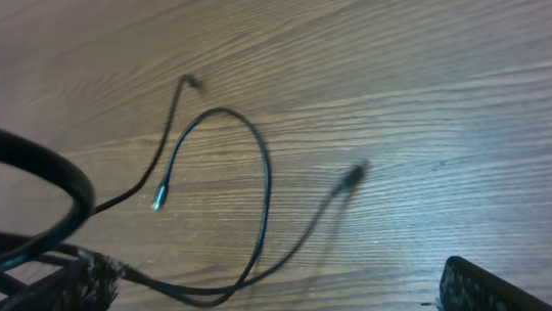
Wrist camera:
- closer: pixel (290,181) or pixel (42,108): Pixel (290,181)
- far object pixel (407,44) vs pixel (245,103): Pixel (245,103)
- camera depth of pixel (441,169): 280 millimeters
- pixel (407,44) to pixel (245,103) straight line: 187 millimeters
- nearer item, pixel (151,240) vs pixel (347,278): Pixel (347,278)
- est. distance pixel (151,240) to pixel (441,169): 324 millimeters
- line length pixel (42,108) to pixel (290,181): 514 millimeters
